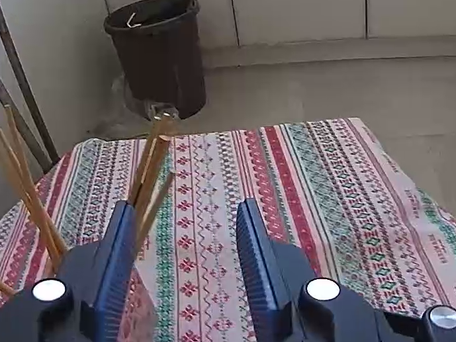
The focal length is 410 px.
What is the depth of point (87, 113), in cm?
111.5
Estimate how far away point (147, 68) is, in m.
1.04
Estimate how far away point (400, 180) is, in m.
0.44
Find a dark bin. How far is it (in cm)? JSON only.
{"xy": [155, 33], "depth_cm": 98.2}
